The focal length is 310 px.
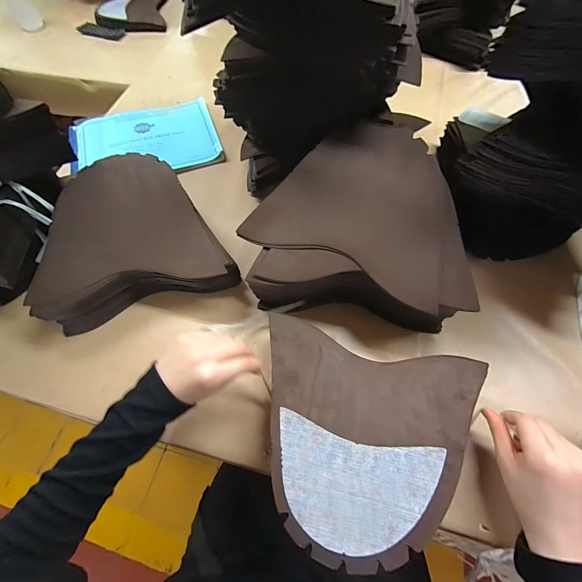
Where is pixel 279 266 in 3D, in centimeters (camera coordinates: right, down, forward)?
(-1.4, -3.1, 38.6)

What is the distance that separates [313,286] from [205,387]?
0.217 m

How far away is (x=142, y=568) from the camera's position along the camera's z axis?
0.395 m

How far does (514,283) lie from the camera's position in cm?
47.3

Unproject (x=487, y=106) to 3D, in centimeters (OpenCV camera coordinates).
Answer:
(41.7, -39.1, 64.9)

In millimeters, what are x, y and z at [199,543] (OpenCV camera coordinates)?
(-130, 359, 436)

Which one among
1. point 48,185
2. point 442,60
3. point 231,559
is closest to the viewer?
point 231,559

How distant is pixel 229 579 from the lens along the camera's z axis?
0.374m

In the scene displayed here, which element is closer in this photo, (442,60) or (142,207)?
(142,207)

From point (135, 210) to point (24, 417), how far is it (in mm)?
1128

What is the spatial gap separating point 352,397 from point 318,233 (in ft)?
0.660

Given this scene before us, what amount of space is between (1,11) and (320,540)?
67.90 inches

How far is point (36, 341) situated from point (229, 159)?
1.478 ft

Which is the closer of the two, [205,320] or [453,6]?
[205,320]

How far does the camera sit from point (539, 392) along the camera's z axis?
40.3 cm

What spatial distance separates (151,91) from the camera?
0.721 m

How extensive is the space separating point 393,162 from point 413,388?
0.932 feet

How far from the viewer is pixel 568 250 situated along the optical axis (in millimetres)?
491

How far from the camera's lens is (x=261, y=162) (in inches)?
20.12

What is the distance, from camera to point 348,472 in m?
0.299

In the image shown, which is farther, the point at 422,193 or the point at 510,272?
the point at 510,272

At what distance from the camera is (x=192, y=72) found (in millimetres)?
758

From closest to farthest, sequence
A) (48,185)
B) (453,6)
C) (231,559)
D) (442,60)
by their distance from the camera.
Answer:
(231,559), (48,185), (453,6), (442,60)
